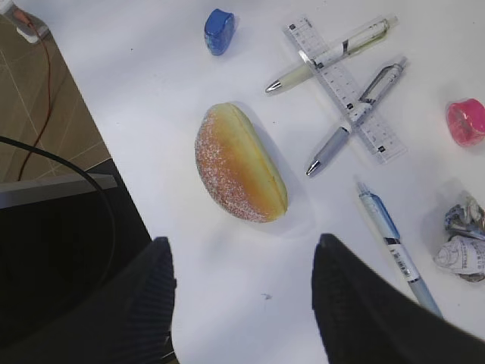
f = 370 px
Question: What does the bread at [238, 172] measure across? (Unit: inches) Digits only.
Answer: 2.3

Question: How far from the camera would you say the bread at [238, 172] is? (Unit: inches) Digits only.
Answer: 11.9

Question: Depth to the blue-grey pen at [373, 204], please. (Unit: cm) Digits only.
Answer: 33.6

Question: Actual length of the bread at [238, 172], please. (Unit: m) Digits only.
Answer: 0.106

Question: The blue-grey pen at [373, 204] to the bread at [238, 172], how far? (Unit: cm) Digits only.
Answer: 12.9

